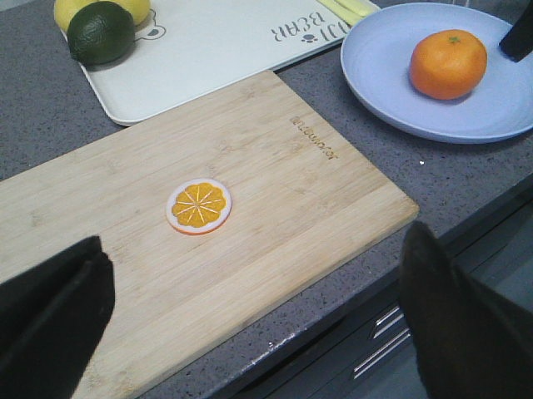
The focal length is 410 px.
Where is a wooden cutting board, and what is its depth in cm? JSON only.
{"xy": [313, 204], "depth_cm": 35.6}
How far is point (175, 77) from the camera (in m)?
0.497
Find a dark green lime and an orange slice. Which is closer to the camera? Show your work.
Dark green lime: at (101, 32), depth ≈ 48.0 cm
Orange slice: at (198, 205), depth ≈ 35.5 cm
Comparison: 35.5 < 48.0
Closer to the camera: orange slice
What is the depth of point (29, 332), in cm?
7.0
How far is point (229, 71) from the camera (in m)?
0.498
